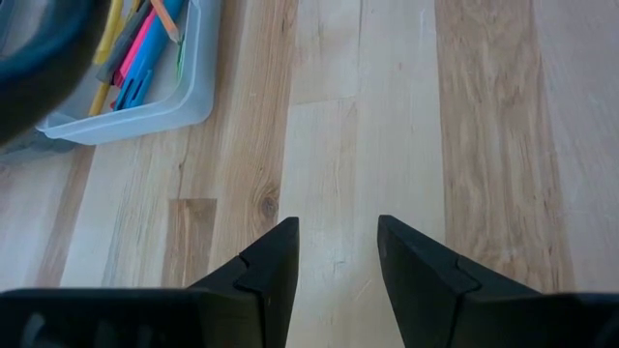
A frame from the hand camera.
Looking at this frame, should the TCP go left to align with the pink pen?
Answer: yes
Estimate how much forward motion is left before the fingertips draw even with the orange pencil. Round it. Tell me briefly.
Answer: Something like 6 in.
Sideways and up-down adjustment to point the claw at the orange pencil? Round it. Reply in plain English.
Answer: Needs 5 in to the left and 3 in up to point at the orange pencil.
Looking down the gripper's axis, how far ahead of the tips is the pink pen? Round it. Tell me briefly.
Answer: The pink pen: 6 in.
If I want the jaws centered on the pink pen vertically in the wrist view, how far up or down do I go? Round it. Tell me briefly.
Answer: Around 2 in up, I think.
